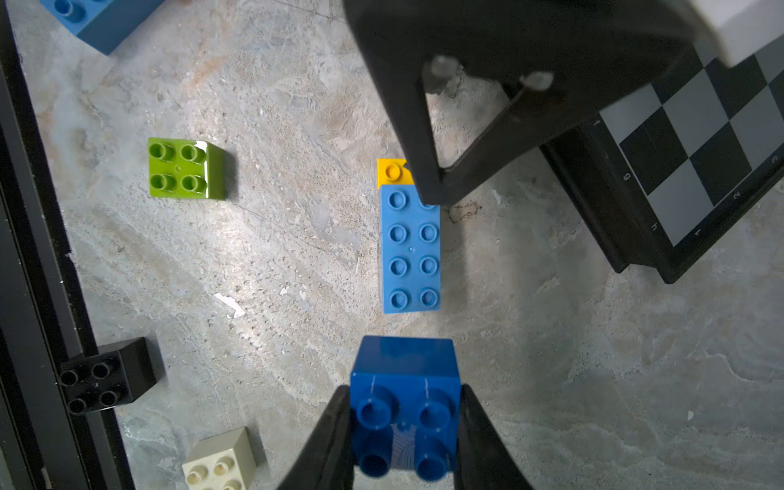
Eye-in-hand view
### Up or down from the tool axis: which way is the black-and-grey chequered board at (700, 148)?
Up

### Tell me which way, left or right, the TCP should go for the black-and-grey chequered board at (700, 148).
Right

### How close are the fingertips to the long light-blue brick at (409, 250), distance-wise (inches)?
Approximately 2.6 in

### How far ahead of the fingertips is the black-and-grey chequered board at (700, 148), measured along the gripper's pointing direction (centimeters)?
Approximately 13.7 cm

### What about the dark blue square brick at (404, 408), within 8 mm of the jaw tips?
No

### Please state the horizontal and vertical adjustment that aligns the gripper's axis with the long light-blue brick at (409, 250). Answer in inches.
Right 0.2 in and up 0.8 in

